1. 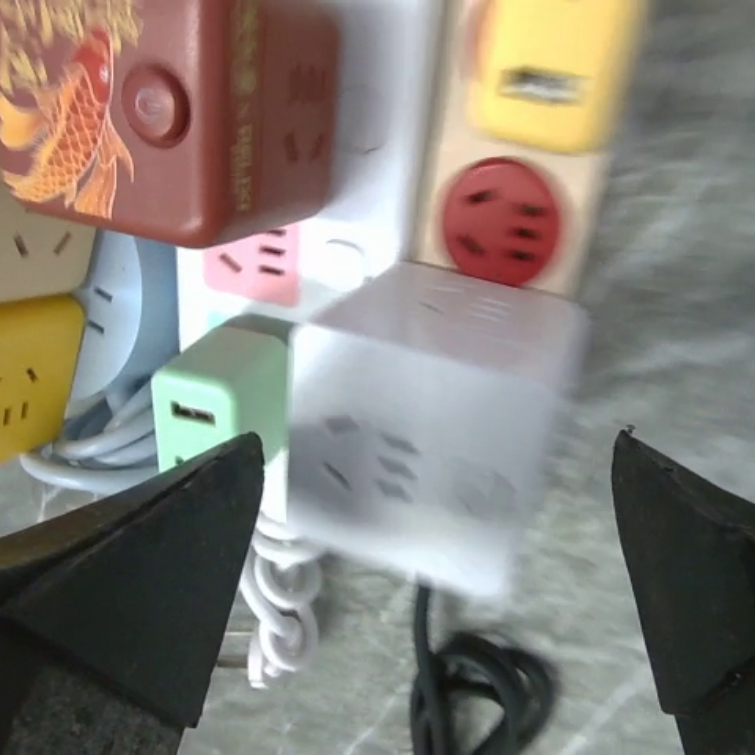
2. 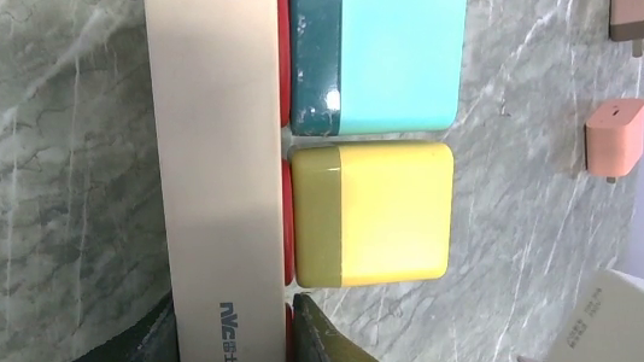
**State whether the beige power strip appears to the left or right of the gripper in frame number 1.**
right

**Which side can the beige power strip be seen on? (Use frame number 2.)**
left

